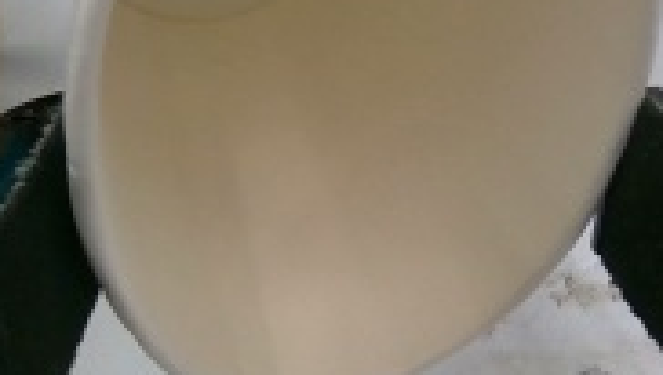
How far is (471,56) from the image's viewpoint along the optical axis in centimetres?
12.5

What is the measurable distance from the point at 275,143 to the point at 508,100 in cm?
4.0

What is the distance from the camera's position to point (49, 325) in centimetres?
8.1

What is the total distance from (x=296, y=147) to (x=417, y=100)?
0.022 m

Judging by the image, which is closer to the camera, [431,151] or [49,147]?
[49,147]

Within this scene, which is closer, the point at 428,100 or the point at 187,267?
the point at 187,267

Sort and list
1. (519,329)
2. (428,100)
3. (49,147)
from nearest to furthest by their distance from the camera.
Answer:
(49,147)
(428,100)
(519,329)

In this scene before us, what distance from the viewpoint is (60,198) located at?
0.085m

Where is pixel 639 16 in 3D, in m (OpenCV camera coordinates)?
(0.037, -0.021, 0.098)

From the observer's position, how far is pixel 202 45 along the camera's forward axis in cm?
15.9

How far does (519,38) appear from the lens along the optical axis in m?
0.116

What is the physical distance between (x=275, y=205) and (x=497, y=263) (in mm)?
35

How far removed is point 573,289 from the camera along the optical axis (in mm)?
245

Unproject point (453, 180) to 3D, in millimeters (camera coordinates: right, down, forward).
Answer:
(19, -1, 124)

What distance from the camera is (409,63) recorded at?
136 millimetres

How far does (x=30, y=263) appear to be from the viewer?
0.255ft

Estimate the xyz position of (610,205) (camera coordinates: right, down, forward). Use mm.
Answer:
(39, 3, 113)

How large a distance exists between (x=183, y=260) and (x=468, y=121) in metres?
0.051

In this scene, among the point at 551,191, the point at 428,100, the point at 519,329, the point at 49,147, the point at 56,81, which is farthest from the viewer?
the point at 56,81

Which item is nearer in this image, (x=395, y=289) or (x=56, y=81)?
(x=395, y=289)

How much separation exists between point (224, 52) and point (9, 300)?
93 millimetres

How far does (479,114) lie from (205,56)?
2.34 inches

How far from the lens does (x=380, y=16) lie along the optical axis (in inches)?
5.68
